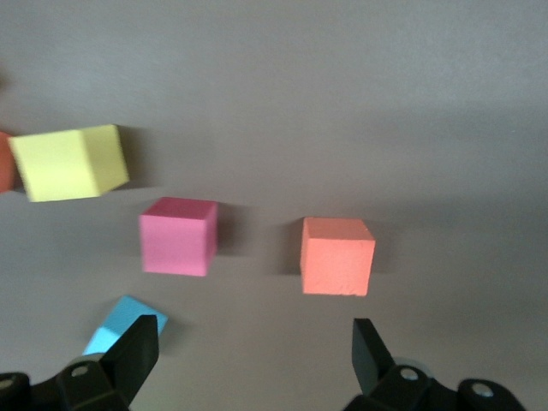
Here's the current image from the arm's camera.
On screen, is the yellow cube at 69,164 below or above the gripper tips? above
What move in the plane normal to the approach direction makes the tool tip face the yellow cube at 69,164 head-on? 17.2 centimeters left, 9.0 centimeters up
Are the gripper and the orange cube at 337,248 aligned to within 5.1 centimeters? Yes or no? no
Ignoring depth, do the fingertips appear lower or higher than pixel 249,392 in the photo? higher
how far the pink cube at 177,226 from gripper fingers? 17.0 centimeters
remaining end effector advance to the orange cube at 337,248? 14.5 centimeters
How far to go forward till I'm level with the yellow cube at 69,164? 13.3 centimeters
